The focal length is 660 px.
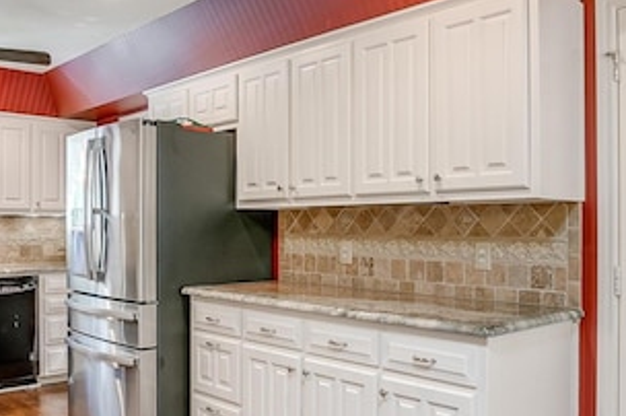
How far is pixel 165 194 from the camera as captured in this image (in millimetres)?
3679

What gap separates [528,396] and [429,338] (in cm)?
45

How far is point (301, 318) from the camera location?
3.05 metres

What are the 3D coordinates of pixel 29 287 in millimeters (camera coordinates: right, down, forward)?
(-2361, 663, 5421)

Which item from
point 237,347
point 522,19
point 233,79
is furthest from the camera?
point 233,79

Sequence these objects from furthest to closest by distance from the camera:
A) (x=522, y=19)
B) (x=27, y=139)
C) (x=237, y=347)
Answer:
(x=27, y=139), (x=237, y=347), (x=522, y=19)

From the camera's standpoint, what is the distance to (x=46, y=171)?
237 inches

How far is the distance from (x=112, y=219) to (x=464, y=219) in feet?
6.44

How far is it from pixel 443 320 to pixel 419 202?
73 cm

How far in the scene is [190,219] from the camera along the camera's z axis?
3.80 meters

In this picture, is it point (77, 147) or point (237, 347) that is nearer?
point (237, 347)

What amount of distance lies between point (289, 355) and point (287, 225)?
1.18 m

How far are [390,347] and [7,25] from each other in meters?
3.54

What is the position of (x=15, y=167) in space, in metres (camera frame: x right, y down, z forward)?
(-2.64, -0.35, 5.81)

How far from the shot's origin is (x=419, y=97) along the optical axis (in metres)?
2.99

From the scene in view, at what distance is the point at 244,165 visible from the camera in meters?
3.94

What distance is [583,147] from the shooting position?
9.26 feet

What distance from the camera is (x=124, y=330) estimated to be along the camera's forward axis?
370cm

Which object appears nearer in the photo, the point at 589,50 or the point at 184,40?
the point at 589,50

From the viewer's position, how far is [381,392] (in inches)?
106

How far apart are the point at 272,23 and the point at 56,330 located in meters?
3.43

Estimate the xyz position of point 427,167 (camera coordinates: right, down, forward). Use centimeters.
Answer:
(50, -17, 294)

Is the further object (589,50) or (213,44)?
(213,44)
